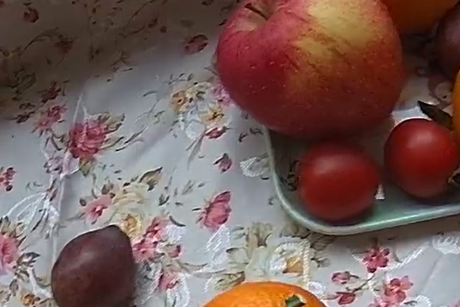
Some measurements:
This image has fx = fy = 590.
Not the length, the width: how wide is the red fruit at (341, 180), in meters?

0.033 m.

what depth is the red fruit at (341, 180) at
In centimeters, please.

23.5 cm.

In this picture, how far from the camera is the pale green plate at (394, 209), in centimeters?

25.0 cm.

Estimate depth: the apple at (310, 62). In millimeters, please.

209 mm.

